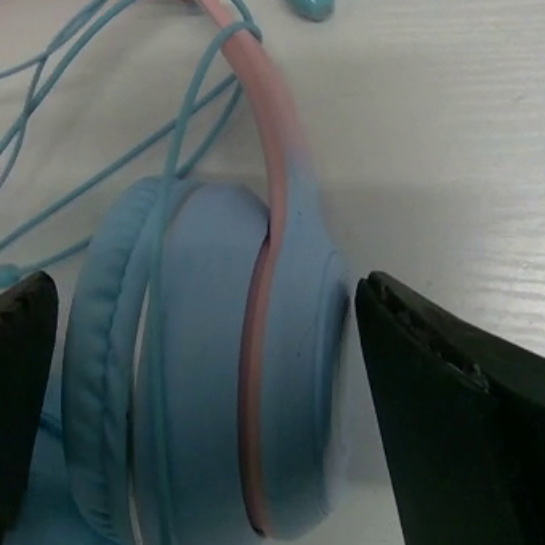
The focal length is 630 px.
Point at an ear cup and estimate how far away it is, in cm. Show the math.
Position in the image: (116, 271)
Endpoints: (93, 528), (116, 202)
Apparent span = sqrt((116 - 93)^2 + (528 - 202)^2) = 327 px
True span ≈ 6.8 cm
Distance from the camera = focal length * true span / apparent span = 630 * 6.8 / 327 = 13.1 cm
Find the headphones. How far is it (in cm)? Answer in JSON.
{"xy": [191, 443], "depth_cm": 11.9}
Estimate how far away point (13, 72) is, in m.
0.209
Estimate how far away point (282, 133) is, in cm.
15.6
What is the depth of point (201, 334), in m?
0.125
